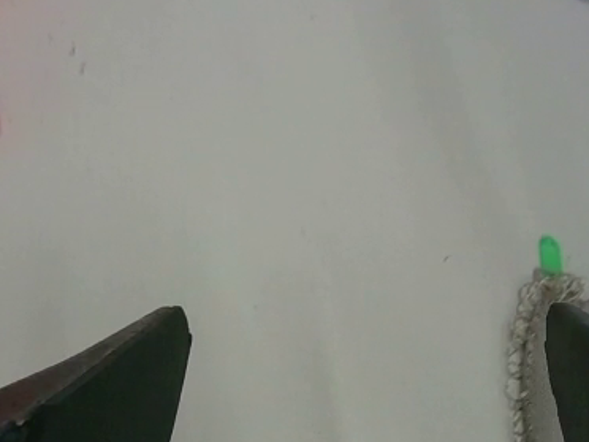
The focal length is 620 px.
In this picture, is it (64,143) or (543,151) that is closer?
(64,143)

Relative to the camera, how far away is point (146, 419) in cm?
12.4

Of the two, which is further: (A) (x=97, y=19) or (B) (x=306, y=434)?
(A) (x=97, y=19)

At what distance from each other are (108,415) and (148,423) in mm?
19

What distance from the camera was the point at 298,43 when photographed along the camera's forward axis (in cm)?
53.4

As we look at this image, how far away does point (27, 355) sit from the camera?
0.338 meters

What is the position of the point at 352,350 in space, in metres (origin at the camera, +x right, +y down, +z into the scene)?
(0.039, 0.087, 0.409)

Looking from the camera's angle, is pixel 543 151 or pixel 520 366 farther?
pixel 543 151

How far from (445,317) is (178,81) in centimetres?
26.2

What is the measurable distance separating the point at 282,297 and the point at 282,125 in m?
0.142

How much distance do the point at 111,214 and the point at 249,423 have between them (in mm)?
152

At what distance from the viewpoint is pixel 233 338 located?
38.4 centimetres

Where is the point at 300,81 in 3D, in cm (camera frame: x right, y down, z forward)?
(0.6, -11.4, 51.3)

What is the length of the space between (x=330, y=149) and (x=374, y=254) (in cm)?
9.3

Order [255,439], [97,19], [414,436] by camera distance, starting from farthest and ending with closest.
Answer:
[97,19]
[414,436]
[255,439]

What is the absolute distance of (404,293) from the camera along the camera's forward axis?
0.447 metres

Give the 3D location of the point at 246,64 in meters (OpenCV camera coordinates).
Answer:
(-0.037, -0.123, 0.500)

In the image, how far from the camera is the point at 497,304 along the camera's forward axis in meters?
0.475

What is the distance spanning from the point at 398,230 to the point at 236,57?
186mm

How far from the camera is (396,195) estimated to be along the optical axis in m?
0.492

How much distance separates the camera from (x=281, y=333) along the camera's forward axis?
396mm

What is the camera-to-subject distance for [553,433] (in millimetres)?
433

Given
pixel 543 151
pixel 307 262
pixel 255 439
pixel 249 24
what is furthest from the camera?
pixel 543 151
